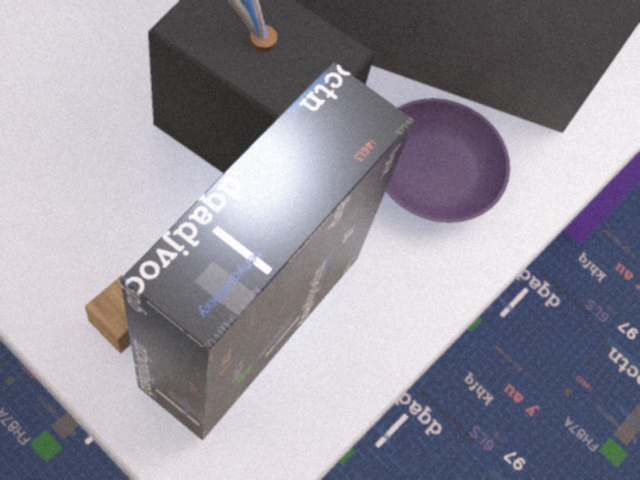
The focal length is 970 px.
Q: closest to cam between the bowl at pixel column 449, row 163 and the box at pixel column 260, row 249? Reply in plain English.
A: Out of the bowl at pixel column 449, row 163 and the box at pixel column 260, row 249, closest to the camera is the box.
Q: distance camera point column 622, row 177
[millimeters] Reply in plain English.
A: The range from the camera to point column 622, row 177 is 1578 millimeters.
Q: Is the separation between point column 633, row 357 and the camera under 730 millimeters? Return a boolean.
A: false
